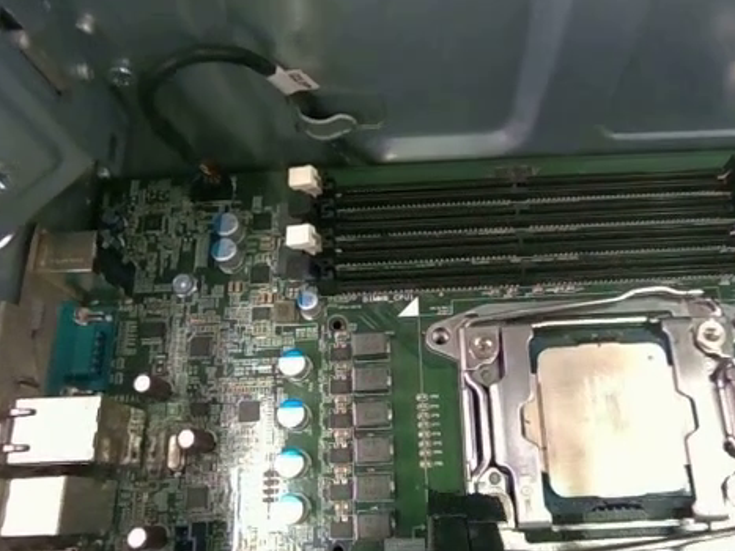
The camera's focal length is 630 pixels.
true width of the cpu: 5.0 cm
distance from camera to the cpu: 18.1 cm
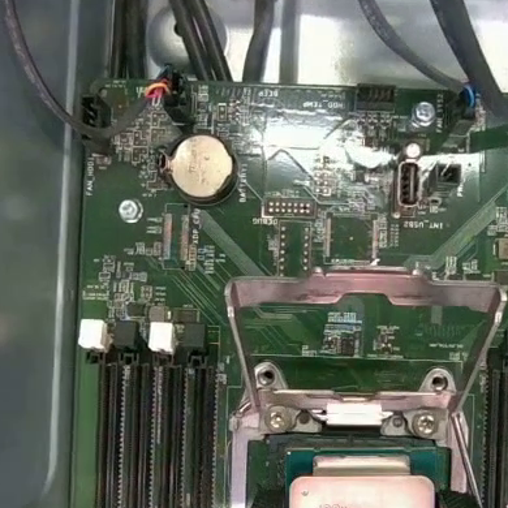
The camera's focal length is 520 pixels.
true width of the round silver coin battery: 2.3 cm
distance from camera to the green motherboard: 17.0 cm
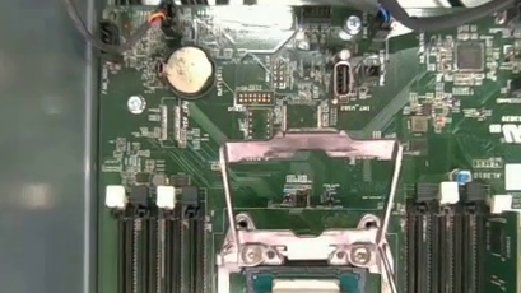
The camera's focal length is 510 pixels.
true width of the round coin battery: 2.2 cm
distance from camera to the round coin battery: 21.7 cm
